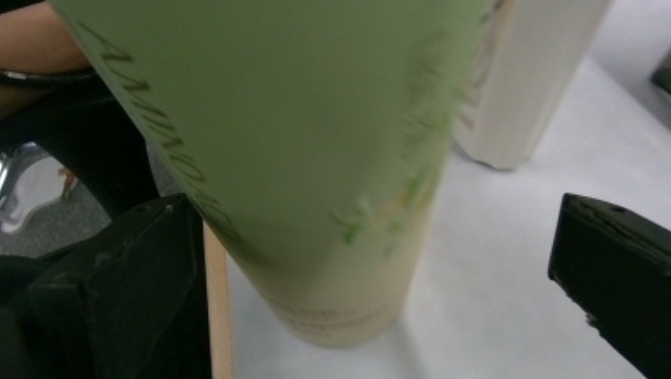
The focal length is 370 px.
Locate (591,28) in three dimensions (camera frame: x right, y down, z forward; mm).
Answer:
(113, -71, 161)

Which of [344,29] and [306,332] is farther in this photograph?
[306,332]

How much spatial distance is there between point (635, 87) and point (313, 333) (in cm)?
27.9

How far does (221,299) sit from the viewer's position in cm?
20.0

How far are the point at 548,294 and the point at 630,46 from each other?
0.226 m

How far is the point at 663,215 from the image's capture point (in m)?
0.205

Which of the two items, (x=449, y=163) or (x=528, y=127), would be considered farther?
(x=449, y=163)

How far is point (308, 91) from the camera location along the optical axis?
2.18 inches

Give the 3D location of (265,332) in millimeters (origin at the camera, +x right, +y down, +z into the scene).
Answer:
(-36, 73, 190)

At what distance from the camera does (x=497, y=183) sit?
22.6 cm

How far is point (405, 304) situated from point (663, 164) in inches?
7.16

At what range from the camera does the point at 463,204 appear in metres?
0.221

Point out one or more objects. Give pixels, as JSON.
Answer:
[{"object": "green bottle", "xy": [301, 151]}]

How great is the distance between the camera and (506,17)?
0.529 ft

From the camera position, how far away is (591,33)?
16.5cm

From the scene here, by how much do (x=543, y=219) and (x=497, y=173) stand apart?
0.125 feet

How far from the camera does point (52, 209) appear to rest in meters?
1.213

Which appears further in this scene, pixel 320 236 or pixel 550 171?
pixel 550 171
